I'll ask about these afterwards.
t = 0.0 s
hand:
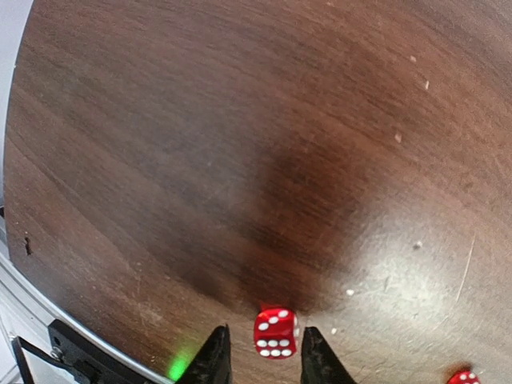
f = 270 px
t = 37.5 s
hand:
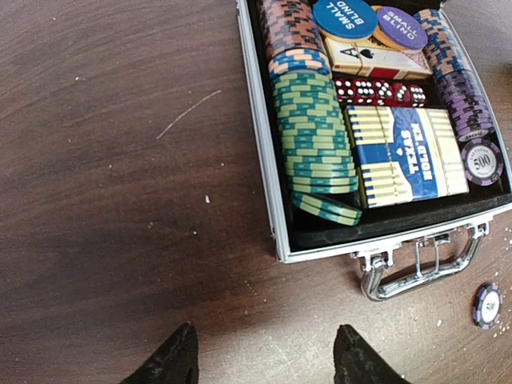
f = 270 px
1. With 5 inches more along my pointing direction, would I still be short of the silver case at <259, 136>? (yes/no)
No.
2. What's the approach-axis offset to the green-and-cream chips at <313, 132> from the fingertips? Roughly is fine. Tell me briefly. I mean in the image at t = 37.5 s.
Roughly 3 inches.
